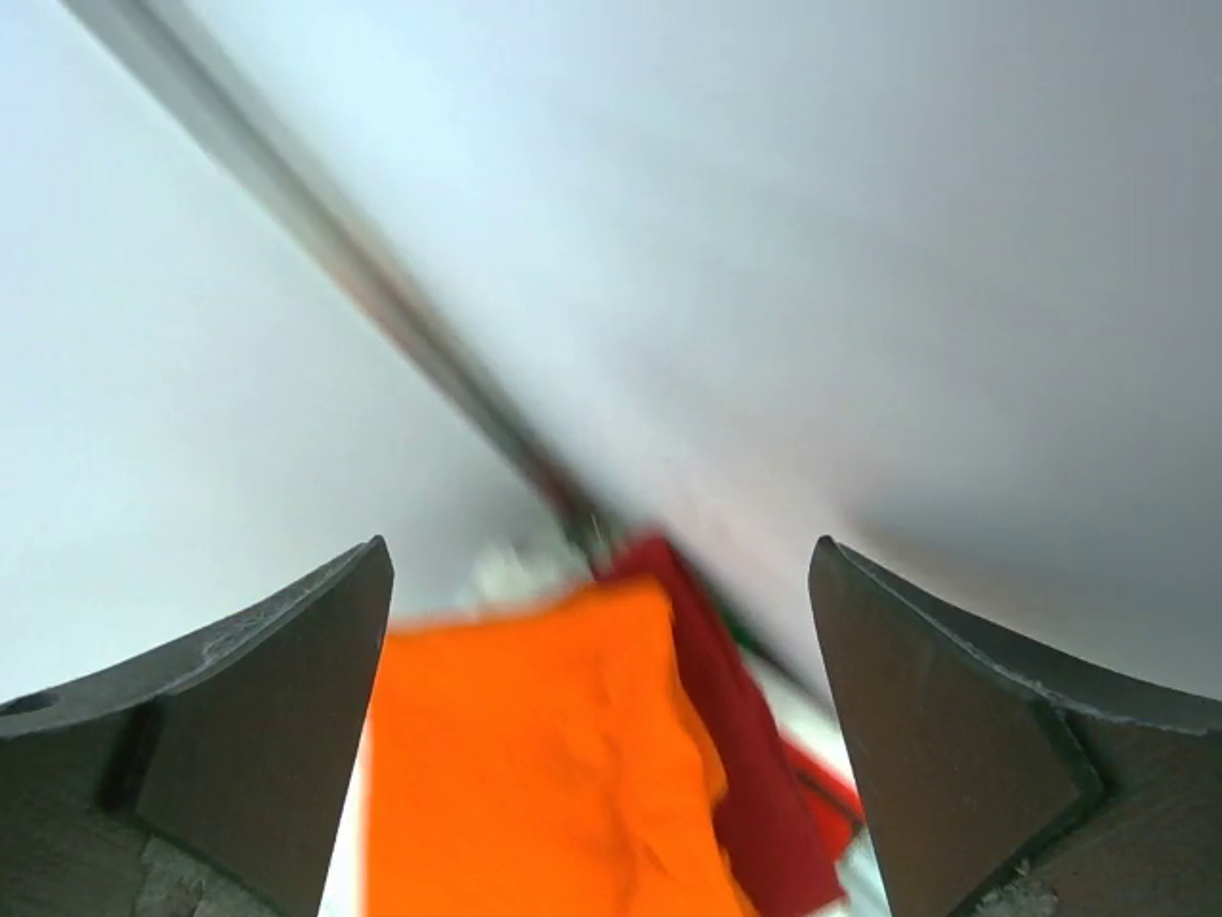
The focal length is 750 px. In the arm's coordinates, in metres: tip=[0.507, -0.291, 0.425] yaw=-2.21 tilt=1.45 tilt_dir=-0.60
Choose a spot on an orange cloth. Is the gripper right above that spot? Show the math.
Orange cloth: at (545, 782)
Where the gripper would land: (787, 791)
Gap right in the picture ≈ -0.102 m
Gap up in the picture ≈ 0.000 m
Picture right, in the arm's axes = (cos(yaw), sin(yaw)) = (cos(-2.21), sin(-2.21)) = (-0.597, -0.803)
Picture up, in the arm's axes = (-sin(yaw), cos(yaw)) = (0.803, -0.597)
Move = gap right × picture right + gap up × picture up = -0.102 × (-0.597, -0.803) + 0.000 × (0.803, -0.597) = (0.061, 0.082) m
Goal = tip + move = (0.507, -0.291) + (0.061, 0.082) = (0.568, -0.209) m
Length of the move = √(0.061² + 0.082²) = 0.102 m
Lined up (within 0.02 m)? 0.102 ≥ 0.02, so no
